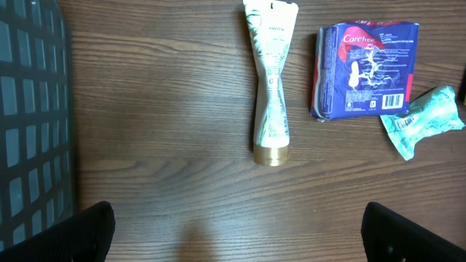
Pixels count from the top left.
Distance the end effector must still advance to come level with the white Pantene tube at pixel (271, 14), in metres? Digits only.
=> 0.25
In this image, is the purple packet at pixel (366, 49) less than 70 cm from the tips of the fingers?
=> yes
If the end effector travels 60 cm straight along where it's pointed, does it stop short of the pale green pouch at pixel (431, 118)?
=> no
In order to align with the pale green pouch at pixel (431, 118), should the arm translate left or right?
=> right
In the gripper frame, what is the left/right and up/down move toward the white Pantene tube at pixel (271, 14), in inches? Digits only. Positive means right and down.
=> +2, -3
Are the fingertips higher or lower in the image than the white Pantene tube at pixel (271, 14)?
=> lower
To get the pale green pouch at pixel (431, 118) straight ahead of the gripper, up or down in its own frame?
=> down
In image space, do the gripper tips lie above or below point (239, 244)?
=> above
